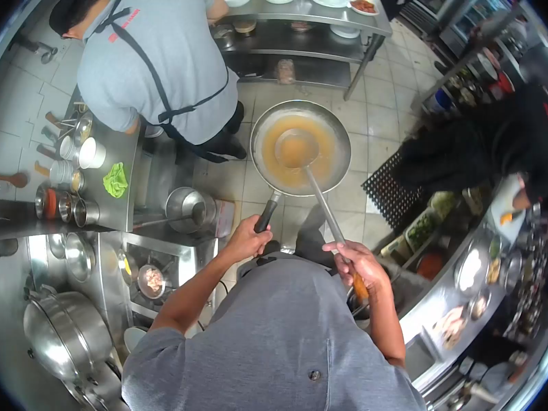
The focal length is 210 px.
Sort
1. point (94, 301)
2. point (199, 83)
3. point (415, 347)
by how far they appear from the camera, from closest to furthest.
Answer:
point (199, 83) < point (94, 301) < point (415, 347)

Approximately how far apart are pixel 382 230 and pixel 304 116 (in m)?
1.17

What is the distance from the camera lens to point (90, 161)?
0.60 metres

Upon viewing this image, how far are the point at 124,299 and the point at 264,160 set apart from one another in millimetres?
943

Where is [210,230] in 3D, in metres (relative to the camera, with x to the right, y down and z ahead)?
(-0.348, 0.137, 1.120)

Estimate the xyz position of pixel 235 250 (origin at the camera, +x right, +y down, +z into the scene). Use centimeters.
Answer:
(-8.5, 9.9, 45.8)

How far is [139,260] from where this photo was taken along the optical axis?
761 mm

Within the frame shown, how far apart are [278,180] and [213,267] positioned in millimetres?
313

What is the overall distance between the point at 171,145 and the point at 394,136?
162.7 centimetres

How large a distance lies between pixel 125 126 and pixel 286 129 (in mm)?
502

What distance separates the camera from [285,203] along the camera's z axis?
147.6 cm

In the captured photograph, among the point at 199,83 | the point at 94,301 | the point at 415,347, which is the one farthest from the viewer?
the point at 415,347

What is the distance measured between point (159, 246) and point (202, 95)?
25.35 inches

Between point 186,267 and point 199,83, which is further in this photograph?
point 186,267

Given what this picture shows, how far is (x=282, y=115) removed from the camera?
1.957 feet

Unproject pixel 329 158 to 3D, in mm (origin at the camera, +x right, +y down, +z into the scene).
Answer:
(163, -139, 599)

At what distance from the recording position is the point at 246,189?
1.51m

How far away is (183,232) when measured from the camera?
3.136 feet

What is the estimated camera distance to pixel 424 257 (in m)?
0.90

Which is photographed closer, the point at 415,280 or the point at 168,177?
the point at 415,280

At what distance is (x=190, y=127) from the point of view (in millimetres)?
681

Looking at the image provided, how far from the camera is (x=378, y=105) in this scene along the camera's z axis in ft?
4.76
